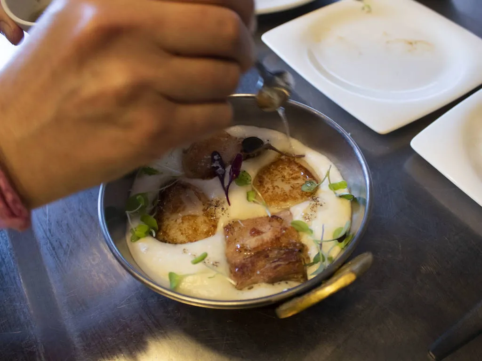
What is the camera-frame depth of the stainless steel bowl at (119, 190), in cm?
23.7
